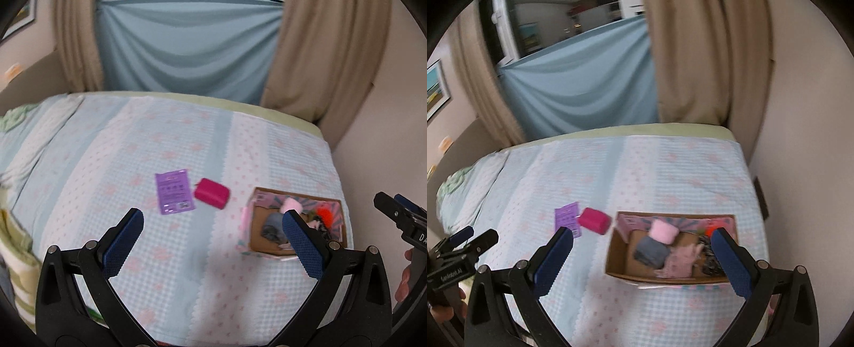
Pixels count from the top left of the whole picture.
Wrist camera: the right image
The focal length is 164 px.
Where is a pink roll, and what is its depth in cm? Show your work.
Position in the image: (664, 231)
Edge pixels: (650, 226), (675, 238)
Size in pixels = sqrt((675 - 650)^2 + (238 - 226)^2) = 28 px
Real size: about 6.9 cm
Depth = focal length * real size / size in pixels = 164 * 6.9 / 28 = 40.4 cm
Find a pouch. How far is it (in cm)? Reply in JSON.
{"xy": [594, 221], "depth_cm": 48.8}
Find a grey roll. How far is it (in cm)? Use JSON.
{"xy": [650, 252], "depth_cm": 37.0}
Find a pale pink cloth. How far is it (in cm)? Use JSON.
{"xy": [682, 260], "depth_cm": 34.6}
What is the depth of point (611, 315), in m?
0.324
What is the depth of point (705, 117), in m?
0.741
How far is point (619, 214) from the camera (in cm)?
42.4
